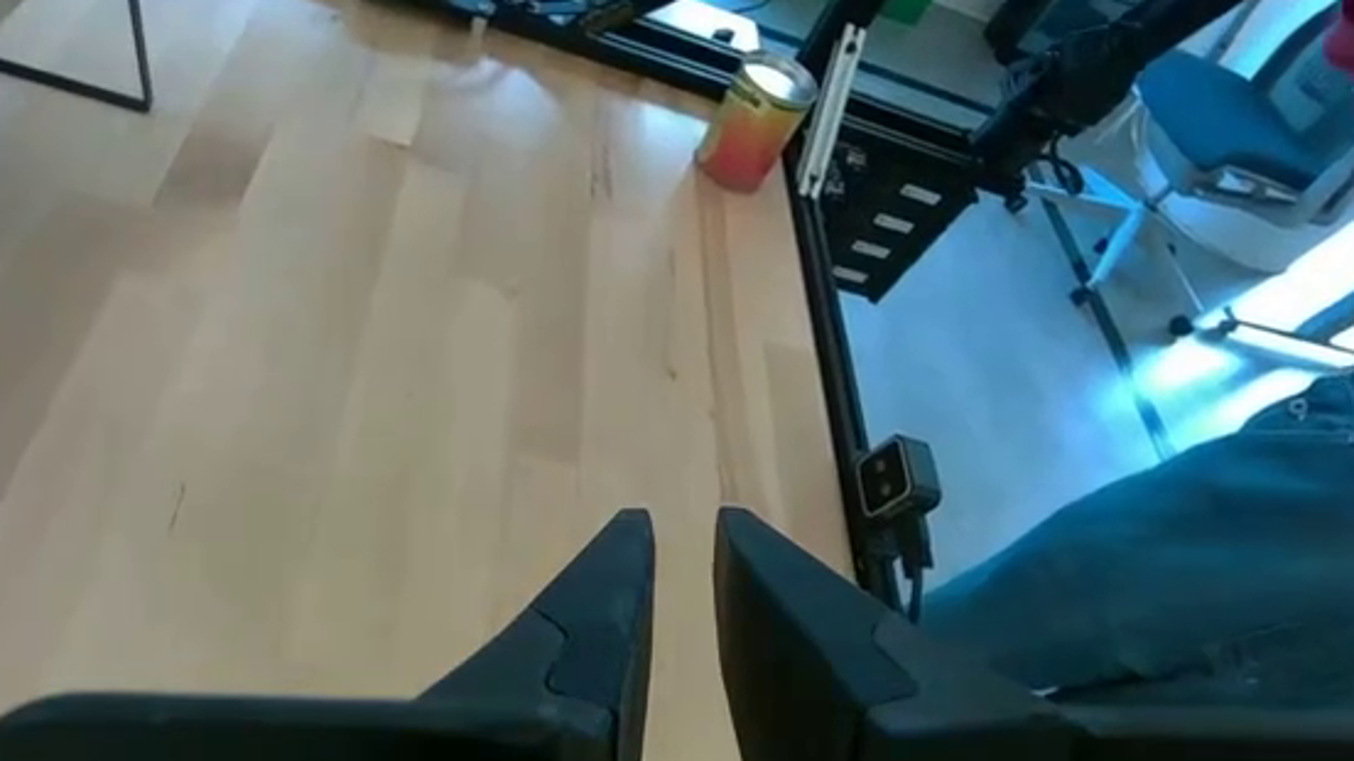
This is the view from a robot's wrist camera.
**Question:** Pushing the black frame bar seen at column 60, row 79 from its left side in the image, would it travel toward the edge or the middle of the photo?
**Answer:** the middle

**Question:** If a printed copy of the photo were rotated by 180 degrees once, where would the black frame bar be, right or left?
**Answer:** right

